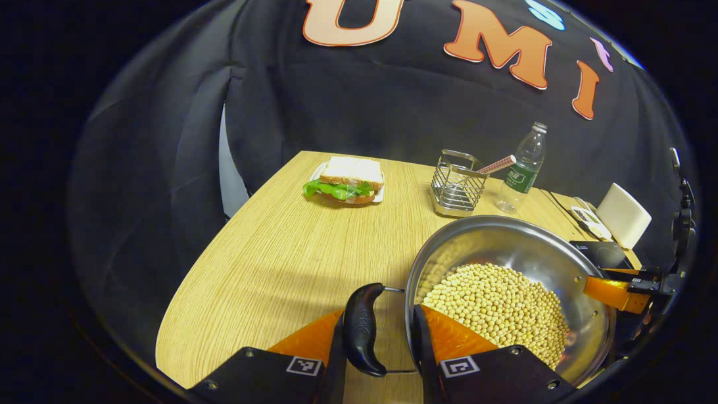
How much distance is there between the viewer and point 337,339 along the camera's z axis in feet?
0.303

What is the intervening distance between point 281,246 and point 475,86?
2.132 feet

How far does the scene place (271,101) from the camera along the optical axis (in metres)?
0.560

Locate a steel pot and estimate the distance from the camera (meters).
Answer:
[518, 247], 0.217 meters

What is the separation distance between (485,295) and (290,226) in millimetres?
282

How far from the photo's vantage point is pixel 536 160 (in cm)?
31.3

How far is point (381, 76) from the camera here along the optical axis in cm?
50.0

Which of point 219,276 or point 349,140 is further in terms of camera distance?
point 349,140

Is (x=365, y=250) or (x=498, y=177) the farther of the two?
(x=498, y=177)

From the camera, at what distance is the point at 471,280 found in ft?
0.679

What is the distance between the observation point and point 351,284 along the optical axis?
22.4cm

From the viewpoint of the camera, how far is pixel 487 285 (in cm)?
20.0

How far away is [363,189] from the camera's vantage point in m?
0.347

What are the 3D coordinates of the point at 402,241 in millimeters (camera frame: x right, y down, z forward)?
(62, 65, 295)

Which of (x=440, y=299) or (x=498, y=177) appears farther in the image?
(x=498, y=177)

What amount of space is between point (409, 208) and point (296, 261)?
0.224 metres

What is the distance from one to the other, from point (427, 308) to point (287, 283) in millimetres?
160

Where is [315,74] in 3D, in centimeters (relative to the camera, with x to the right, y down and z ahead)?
(-13.8, -42.3, 50.3)
